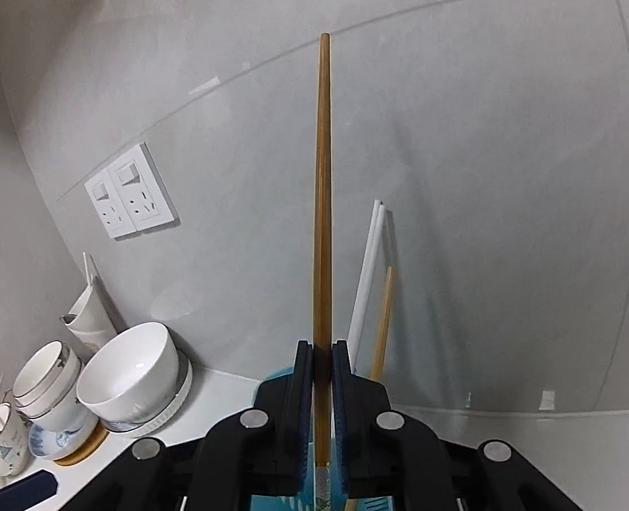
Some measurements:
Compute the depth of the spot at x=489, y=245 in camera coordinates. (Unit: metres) 0.202 m
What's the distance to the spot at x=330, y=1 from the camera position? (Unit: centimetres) 16.3 cm
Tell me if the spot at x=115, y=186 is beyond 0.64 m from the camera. nope
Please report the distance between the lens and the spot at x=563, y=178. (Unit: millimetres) 156 mm
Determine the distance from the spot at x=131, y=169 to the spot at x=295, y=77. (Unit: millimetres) 210 mm
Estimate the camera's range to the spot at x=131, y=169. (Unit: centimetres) 31.3 cm
